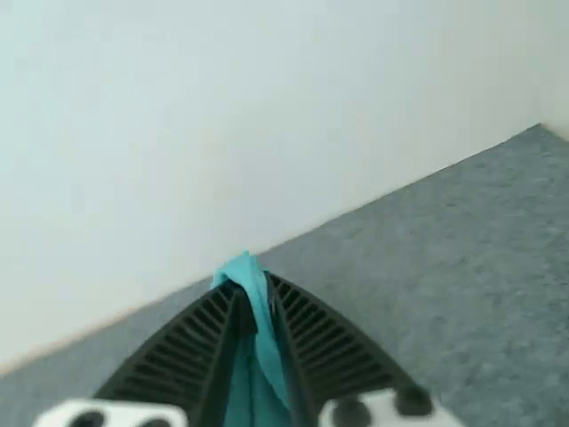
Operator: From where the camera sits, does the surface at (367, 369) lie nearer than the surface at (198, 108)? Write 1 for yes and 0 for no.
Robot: 1
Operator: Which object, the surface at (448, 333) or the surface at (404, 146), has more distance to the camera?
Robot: The surface at (404, 146).
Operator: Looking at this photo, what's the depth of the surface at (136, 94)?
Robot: 14.5 inches.
